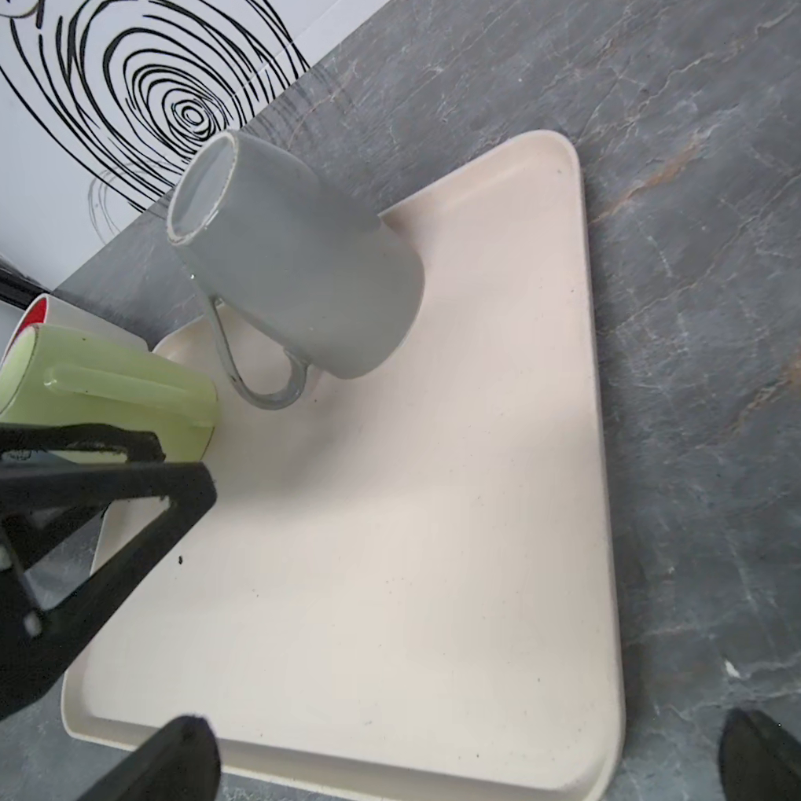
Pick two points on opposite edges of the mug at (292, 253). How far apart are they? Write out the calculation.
True span ≈ 9.1 cm
Opposite edges: (198, 294), (378, 217)
Apparent span = √((378 − 198)² + (294 − 217)²) = 196 px
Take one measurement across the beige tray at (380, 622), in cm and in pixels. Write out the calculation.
True span ≈ 27.8 cm
Opposite edges: (325, 792), (461, 168)
Apparent span = √((461 − 325)² + (792 − 168)²) = 639 px
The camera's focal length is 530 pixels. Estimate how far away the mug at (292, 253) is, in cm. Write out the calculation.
Distance = focal length × true span ÷ apparent span = 530 × 9.1 ÷ 196 = 24.6 cm
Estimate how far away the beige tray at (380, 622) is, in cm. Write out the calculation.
Distance = focal length × true span ÷ apparent span = 530 × 27.8 ÷ 639 = 23.1 cm
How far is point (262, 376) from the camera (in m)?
0.35
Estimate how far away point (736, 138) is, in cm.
20.6
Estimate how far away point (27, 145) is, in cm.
59.4
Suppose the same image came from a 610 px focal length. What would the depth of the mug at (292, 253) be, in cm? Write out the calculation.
Distance = focal length × true span ÷ apparent span = 610 × 9.1 ÷ 196 = 28.3 cm
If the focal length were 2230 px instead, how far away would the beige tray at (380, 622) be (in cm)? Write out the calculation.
Distance = focal length × true span ÷ apparent span = 2230 × 27.8 ÷ 639 = 97.0 cm
